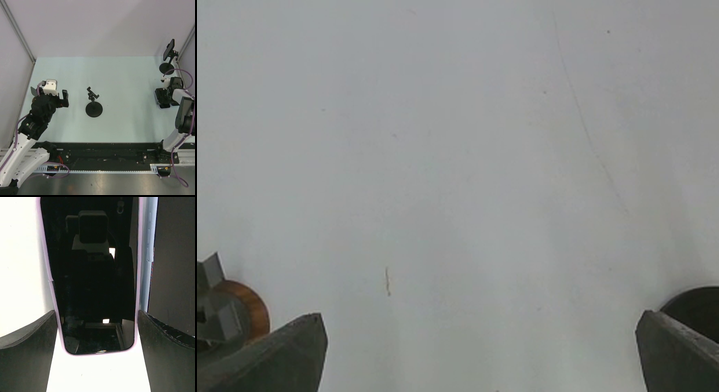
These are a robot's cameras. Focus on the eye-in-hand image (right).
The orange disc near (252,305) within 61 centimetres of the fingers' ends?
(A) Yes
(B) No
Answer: A
